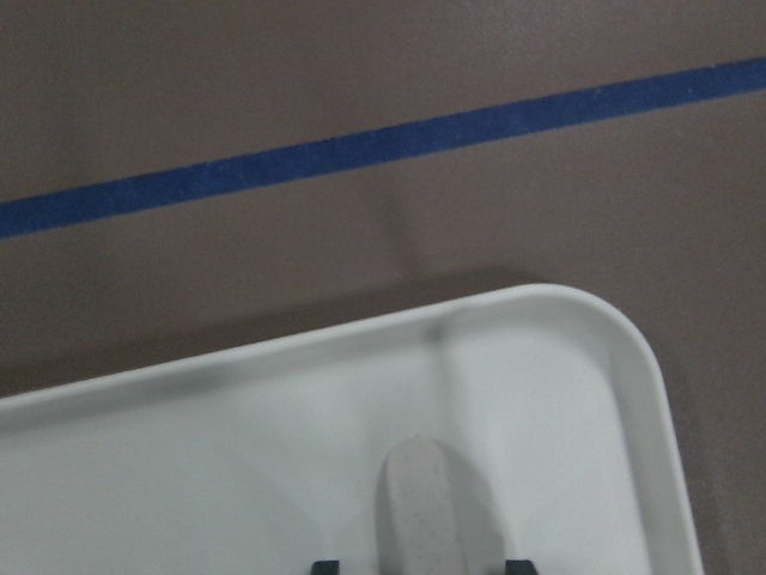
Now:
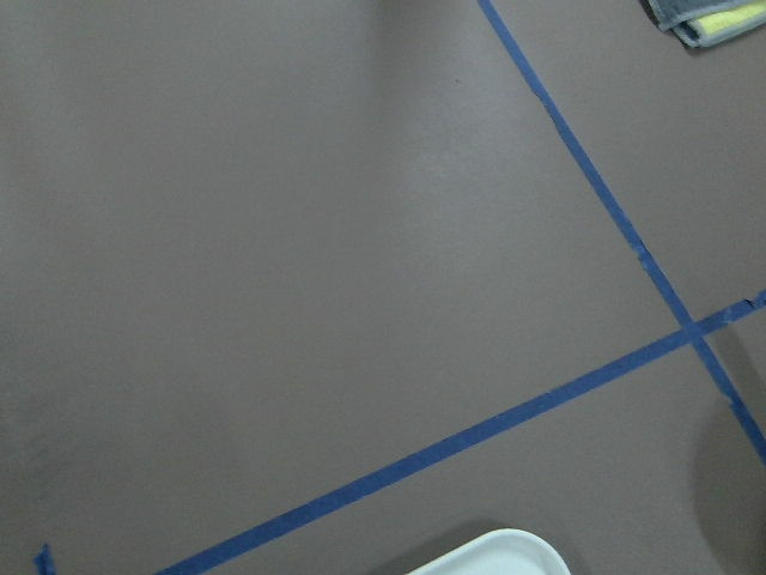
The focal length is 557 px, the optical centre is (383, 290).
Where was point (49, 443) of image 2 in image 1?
out of view
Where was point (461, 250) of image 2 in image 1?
out of view
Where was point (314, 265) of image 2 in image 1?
out of view
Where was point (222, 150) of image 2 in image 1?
out of view
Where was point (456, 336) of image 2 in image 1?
out of view
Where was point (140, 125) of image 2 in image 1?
out of view
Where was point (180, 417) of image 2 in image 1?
out of view
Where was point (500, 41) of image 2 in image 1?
out of view
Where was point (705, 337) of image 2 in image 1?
out of view
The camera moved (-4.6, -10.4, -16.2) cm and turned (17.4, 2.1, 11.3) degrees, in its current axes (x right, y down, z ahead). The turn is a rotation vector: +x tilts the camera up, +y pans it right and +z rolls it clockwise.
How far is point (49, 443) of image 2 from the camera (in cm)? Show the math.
Match in image 1: out of view, so can't triangulate
Depth ≈ 32.5 cm
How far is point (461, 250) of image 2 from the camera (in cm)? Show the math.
Match in image 1: out of view, so can't triangulate
Depth ≈ 37.8 cm
